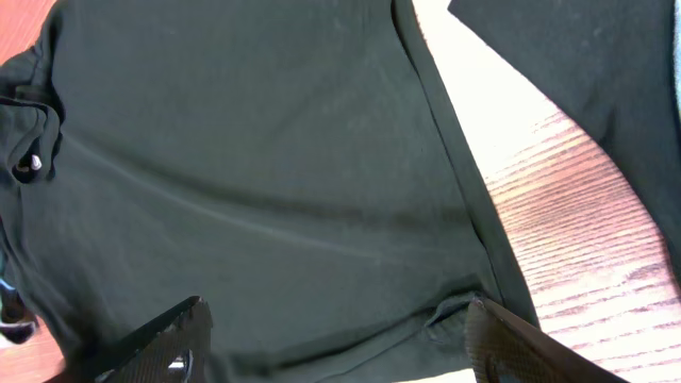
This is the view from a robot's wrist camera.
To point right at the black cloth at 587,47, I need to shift 12.2 cm to the right and 6.5 cm up.
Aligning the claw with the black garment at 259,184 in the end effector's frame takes 6.5 cm to the left and 4.1 cm down.
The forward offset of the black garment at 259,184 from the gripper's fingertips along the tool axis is 18.4 cm.
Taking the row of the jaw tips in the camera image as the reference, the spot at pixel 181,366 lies below it.
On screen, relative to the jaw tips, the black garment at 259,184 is higher.
